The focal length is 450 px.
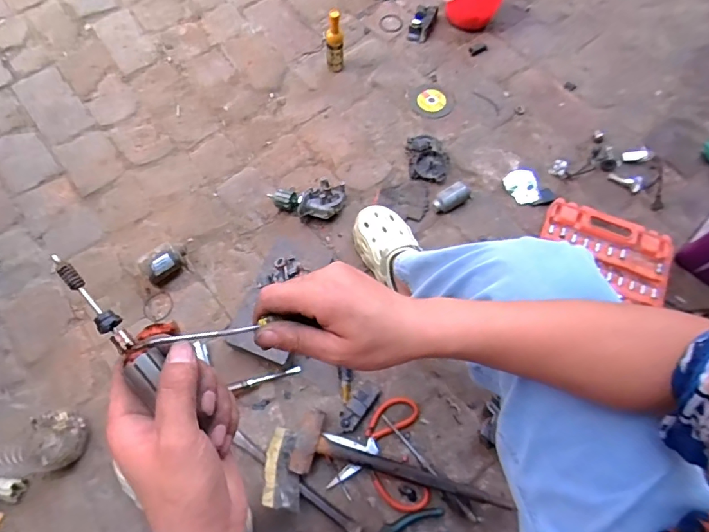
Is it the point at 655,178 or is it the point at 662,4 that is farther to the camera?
the point at 662,4

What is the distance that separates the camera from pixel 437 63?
1072mm

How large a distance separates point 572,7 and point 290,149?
793mm

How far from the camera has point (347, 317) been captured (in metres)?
0.305

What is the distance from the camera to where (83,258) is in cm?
90.4

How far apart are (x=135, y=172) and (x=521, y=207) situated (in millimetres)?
828

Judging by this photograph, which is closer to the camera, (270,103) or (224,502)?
(224,502)

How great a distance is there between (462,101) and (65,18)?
1.001 meters

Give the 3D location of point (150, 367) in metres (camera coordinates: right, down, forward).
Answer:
(-0.121, 0.061, 0.267)

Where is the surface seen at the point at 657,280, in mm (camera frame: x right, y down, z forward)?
(569, 27, 848)

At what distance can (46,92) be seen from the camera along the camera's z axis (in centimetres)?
104.2

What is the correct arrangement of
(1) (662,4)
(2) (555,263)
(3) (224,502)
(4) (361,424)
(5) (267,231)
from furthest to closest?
1. (1) (662,4)
2. (5) (267,231)
3. (4) (361,424)
4. (2) (555,263)
5. (3) (224,502)

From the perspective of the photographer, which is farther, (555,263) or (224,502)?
(555,263)

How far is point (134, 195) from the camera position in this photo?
953 millimetres

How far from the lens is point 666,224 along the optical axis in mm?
915

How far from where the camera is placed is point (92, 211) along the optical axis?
938 millimetres

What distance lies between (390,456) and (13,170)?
97.2 cm

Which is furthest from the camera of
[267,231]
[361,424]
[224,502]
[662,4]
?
[662,4]

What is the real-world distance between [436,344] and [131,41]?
1.155m

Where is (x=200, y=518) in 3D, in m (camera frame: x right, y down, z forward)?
(-0.084, 0.138, 0.244)

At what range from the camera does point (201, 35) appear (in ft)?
3.630

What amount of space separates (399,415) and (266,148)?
24.71 inches

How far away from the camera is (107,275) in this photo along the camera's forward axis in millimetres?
896
